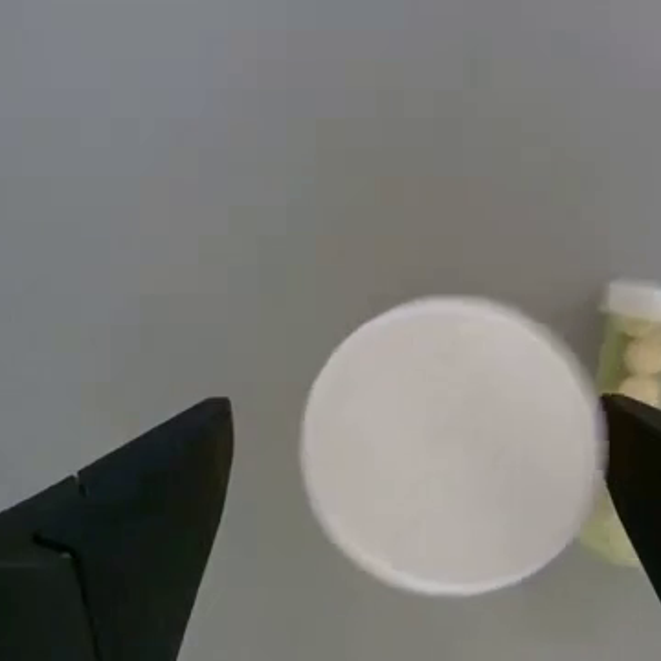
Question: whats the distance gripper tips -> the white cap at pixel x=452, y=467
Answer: Roughly 2.4 cm.

